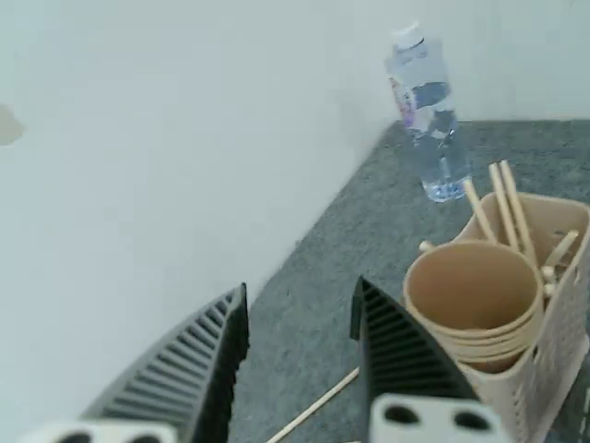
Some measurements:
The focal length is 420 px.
Checking the cups located at (475, 295) against the spot at pixel (225, 41), the one with less depth is the cups located at (475, 295).
In this image, the depth of the spot at pixel (470, 93) is roughly 670 mm.
As for the spot at pixel (510, 286) and the spot at pixel (296, 245), the farther away is the spot at pixel (296, 245).
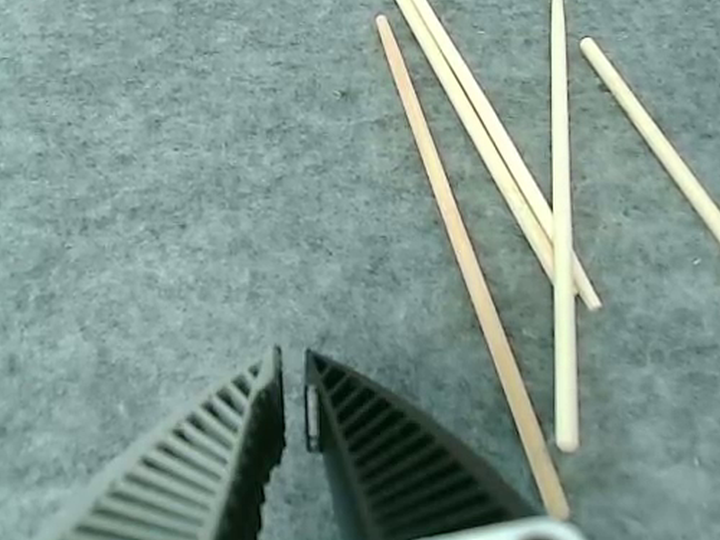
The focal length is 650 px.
Checking the spot at pixel (301, 501) against the spot at pixel (542, 209), the one with less depth is the spot at pixel (301, 501).
In this image, the depth of the chopsticks located at (473, 265) is roughly 204 mm.
As for the spot at pixel (84, 275) and the spot at pixel (534, 23), the farther away is the spot at pixel (534, 23).
